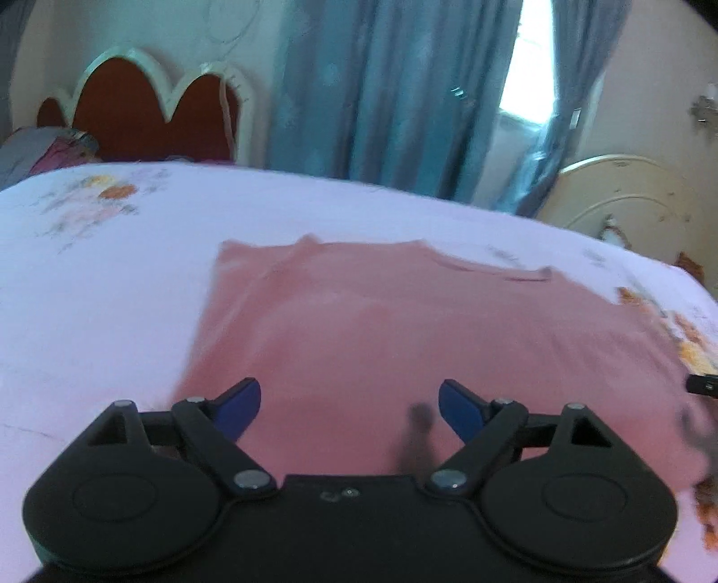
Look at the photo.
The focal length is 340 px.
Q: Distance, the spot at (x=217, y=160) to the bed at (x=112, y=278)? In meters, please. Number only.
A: 1.282
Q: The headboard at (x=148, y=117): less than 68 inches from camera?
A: Yes
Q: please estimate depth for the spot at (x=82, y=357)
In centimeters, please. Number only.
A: 14.8
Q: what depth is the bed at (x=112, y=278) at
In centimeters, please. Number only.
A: 19.9
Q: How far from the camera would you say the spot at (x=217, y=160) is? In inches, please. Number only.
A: 49.6
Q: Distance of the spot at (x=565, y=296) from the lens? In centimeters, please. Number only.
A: 30.4
